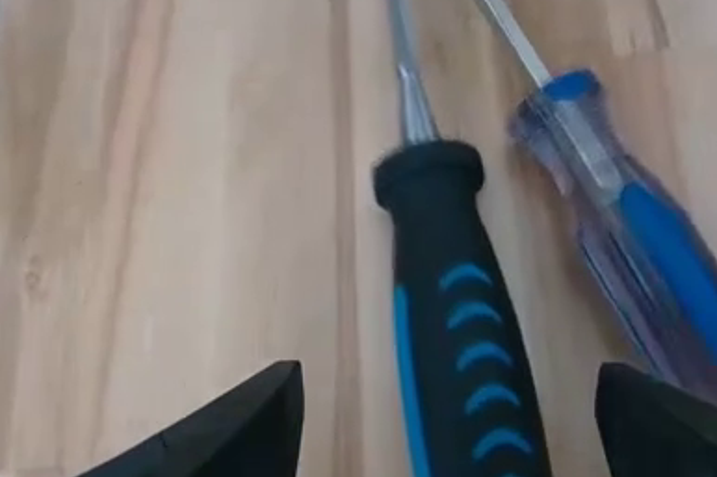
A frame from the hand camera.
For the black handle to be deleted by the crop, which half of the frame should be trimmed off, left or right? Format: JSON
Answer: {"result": "right"}
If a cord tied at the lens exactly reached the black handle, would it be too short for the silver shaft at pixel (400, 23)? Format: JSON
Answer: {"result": "yes"}
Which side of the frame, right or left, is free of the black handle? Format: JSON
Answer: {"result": "left"}
